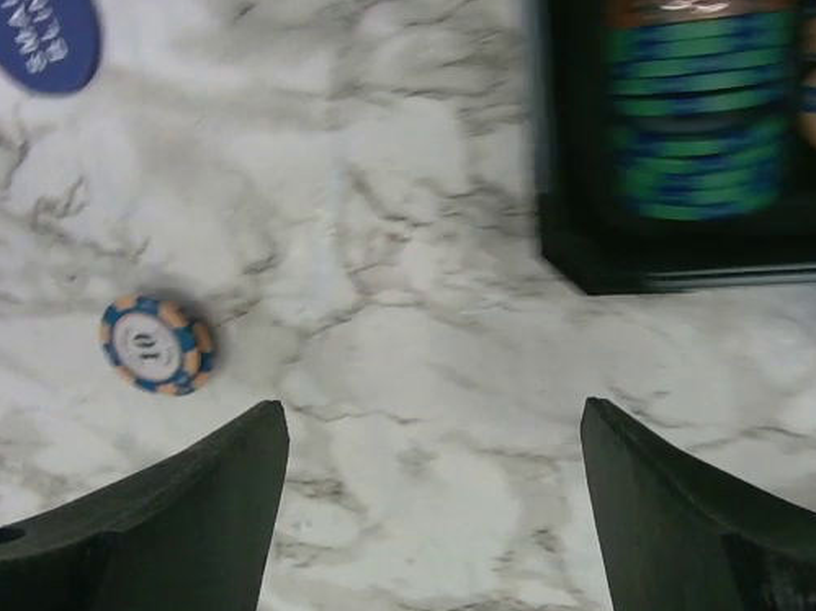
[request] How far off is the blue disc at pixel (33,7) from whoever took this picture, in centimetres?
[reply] It's about 21.1 centimetres away.
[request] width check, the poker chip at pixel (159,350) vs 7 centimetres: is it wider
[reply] no
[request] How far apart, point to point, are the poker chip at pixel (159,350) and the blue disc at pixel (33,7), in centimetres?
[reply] It's about 12.2 centimetres.
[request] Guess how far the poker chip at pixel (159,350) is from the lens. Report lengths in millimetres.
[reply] It's roughly 239 millimetres from the lens.
